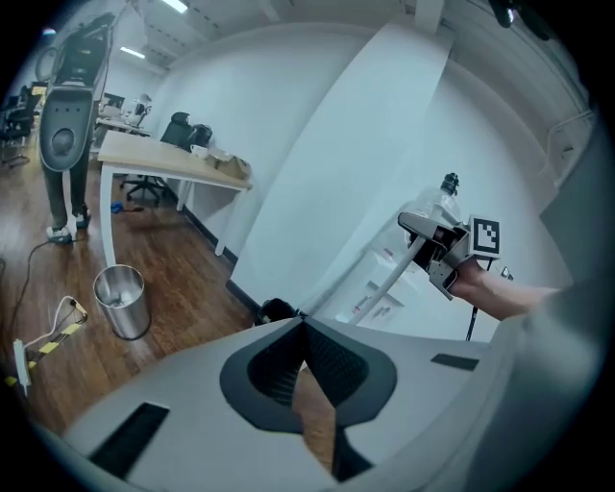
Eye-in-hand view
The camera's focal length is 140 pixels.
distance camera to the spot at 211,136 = 119.7 cm
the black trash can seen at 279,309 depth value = 87.1 cm
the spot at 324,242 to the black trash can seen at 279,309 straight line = 52.2 cm
